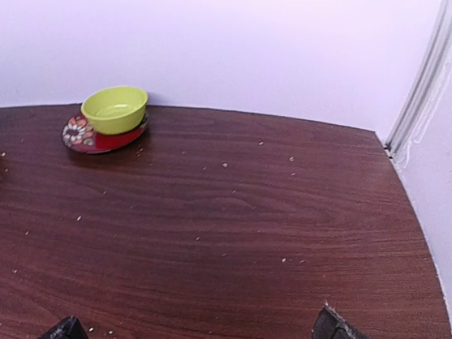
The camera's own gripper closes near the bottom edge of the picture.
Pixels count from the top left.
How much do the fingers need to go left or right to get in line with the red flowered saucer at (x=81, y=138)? left: 20 cm
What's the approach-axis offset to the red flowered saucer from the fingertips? 38 cm
